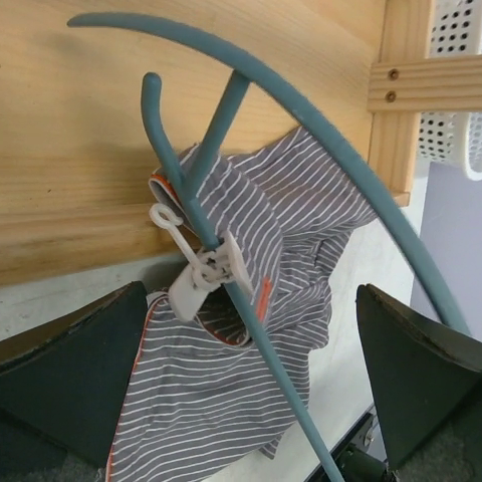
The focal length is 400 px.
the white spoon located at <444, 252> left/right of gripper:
White spoon not visible
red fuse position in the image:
Not in this picture
